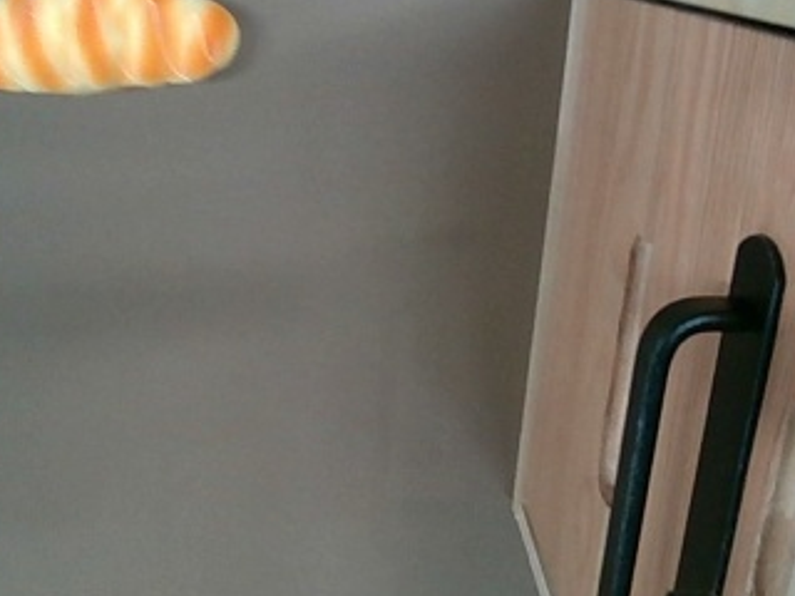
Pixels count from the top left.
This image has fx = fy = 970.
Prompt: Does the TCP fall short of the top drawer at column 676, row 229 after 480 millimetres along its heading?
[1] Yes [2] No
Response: [2]

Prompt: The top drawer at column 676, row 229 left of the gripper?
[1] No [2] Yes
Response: [1]

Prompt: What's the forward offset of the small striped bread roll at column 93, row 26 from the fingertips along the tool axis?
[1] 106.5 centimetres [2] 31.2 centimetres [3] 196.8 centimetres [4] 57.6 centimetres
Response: [2]

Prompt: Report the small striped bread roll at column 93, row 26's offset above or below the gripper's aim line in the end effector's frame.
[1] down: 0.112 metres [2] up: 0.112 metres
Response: [2]

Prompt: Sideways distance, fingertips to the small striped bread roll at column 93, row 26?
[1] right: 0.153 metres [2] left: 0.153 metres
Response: [2]

